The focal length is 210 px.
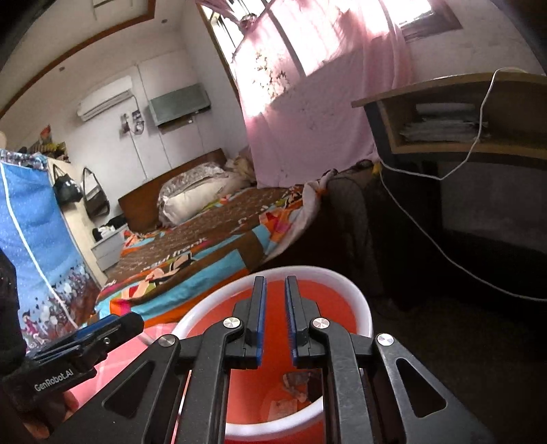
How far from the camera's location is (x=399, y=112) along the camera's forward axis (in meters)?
0.391

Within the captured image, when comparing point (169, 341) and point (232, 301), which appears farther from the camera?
point (232, 301)

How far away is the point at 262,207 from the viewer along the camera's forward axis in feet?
3.640

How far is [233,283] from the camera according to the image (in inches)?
14.00

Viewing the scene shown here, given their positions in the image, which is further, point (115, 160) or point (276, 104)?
point (115, 160)

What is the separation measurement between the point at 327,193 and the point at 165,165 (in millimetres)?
2207

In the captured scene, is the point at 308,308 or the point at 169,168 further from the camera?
the point at 169,168

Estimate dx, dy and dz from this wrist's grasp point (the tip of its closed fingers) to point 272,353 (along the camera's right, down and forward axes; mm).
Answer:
(2, 219, 247)

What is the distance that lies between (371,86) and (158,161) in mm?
2348

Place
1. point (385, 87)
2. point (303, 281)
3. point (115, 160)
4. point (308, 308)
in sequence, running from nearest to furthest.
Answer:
point (308, 308) < point (303, 281) < point (385, 87) < point (115, 160)

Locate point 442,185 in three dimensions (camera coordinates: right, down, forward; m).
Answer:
(0.363, -0.092, 0.330)

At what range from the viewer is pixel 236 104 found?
1.697 m

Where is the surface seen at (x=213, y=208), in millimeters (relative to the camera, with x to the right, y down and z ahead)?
(-490, -173, 1753)

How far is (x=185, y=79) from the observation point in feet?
6.816

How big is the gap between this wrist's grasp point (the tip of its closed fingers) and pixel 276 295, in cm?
22.6

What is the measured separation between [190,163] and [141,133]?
77.9 centimetres

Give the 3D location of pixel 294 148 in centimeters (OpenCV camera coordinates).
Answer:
(14.8, -52.0, 129.0)

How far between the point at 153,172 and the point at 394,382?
267.0 cm

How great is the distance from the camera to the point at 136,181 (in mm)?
2098

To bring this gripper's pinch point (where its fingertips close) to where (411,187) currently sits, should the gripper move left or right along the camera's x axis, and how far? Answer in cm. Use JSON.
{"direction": "right", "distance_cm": 31.6}

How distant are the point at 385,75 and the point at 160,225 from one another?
2.278m

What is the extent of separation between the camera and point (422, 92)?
0.905 ft

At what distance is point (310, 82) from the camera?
91.0 cm

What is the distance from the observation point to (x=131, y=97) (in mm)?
1824

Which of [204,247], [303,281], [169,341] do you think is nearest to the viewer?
[169,341]

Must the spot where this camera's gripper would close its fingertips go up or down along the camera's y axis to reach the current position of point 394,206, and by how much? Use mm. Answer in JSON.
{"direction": "up", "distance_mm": 97}

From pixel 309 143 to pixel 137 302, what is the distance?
3.781ft
